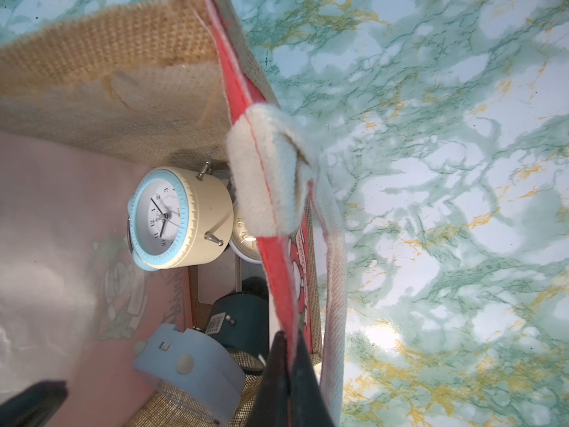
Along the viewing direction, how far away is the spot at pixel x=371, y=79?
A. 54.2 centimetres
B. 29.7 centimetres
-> B. 29.7 centimetres
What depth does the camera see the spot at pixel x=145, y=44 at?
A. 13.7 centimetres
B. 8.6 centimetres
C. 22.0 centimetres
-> B. 8.6 centimetres
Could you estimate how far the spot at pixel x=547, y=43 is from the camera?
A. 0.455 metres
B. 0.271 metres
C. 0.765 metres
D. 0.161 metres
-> B. 0.271 metres
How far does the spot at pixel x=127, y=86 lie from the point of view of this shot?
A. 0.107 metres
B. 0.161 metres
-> A. 0.107 metres
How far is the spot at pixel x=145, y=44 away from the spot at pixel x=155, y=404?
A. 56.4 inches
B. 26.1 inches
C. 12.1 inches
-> C. 12.1 inches
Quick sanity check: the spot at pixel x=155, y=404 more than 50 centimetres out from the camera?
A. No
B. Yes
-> A. No
